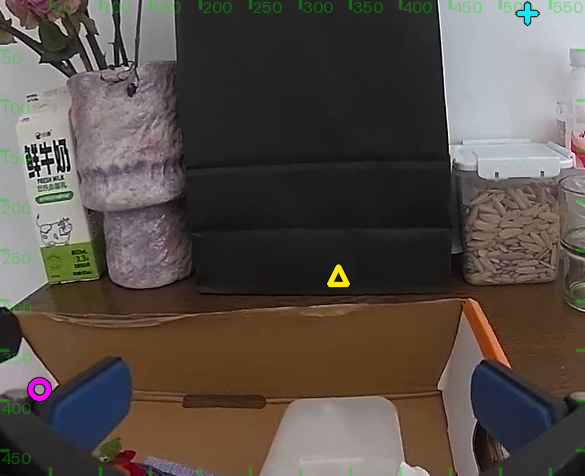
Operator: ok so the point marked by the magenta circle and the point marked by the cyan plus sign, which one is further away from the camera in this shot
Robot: The point marked by the cyan plus sign
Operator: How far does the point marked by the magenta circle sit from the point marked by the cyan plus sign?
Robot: About 581 millimeters
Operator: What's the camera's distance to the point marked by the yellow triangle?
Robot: About 501 millimeters
